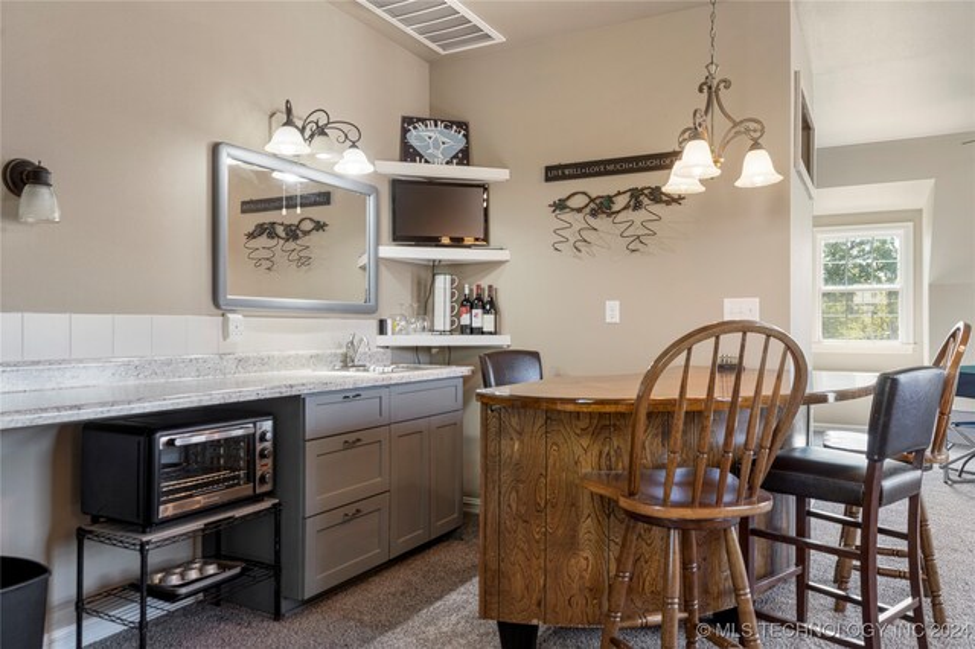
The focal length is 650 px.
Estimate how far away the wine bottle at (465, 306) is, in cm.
386.3
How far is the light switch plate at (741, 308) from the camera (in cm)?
327.4
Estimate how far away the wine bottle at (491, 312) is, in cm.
387.9
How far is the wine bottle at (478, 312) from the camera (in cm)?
384.8
